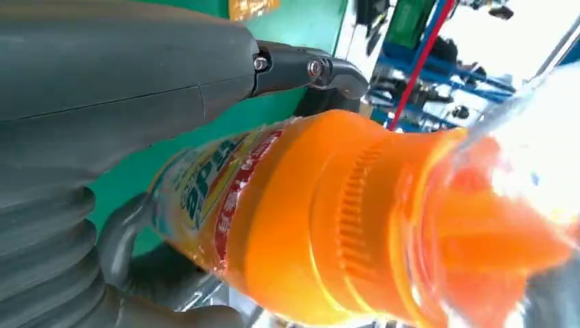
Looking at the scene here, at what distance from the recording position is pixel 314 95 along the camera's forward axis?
76.1 cm

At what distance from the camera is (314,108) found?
2.467 feet
